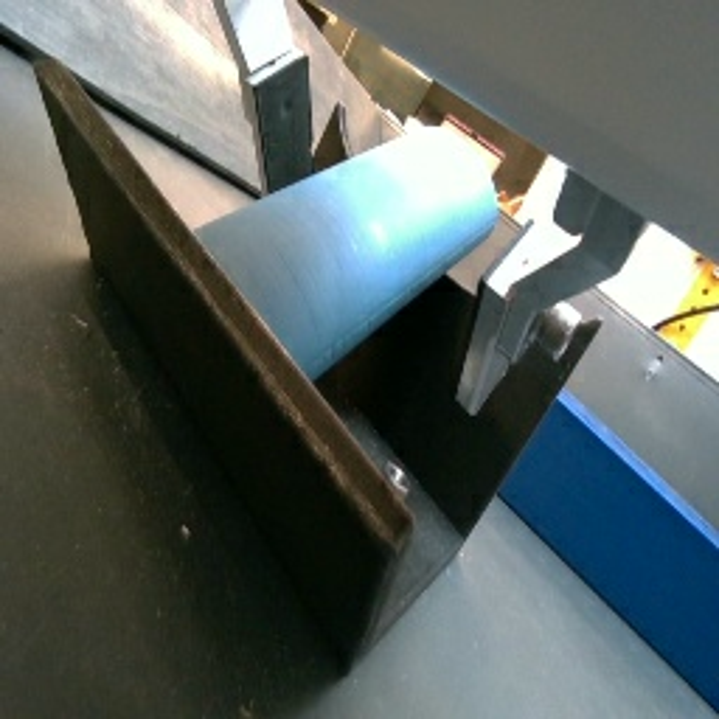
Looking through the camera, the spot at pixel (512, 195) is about eighty-seven inches away.
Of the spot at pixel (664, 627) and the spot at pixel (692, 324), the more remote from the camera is the spot at pixel (692, 324).
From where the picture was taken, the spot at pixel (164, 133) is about twelve inches away.
